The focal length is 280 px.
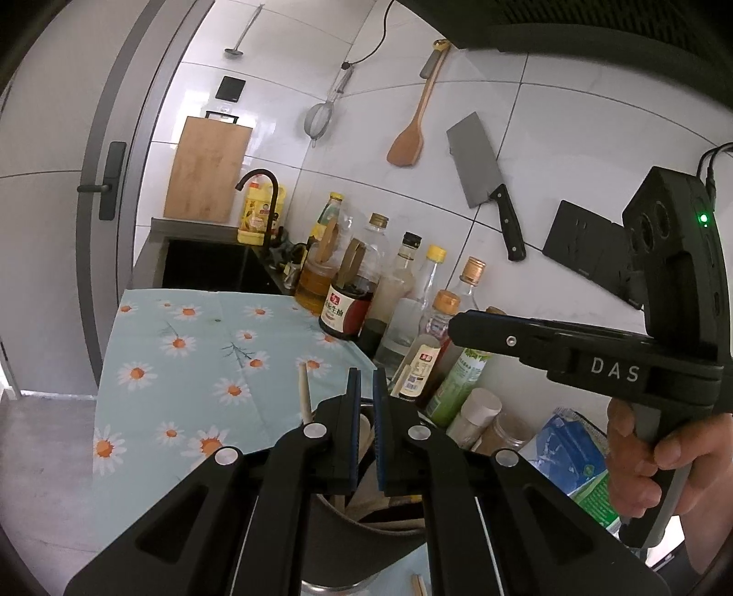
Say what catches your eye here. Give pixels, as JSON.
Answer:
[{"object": "chopstick", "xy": [303, 390]}, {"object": "holder", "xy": [348, 550]}]

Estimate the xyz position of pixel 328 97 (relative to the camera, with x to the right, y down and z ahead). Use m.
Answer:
(-0.149, -0.776, 0.836)

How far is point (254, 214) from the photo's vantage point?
91.2 cm

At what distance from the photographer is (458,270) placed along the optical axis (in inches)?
18.34

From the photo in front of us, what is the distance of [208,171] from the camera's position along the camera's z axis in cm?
77.8

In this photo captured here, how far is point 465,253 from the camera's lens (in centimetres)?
45.8

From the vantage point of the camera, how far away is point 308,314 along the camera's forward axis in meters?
0.627

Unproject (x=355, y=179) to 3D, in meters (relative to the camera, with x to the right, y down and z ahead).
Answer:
(-0.035, -0.344, 0.708)

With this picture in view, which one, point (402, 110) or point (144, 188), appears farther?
point (144, 188)

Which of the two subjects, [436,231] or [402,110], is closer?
[436,231]

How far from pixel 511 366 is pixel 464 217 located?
10.32 inches

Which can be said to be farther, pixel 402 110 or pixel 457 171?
pixel 402 110

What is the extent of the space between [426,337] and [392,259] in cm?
20.0

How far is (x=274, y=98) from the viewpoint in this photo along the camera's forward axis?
77.2 cm

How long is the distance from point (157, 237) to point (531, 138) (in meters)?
1.032

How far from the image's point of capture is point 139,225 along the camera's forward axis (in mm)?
728

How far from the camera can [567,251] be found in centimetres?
31.7

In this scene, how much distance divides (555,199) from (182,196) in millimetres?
1035
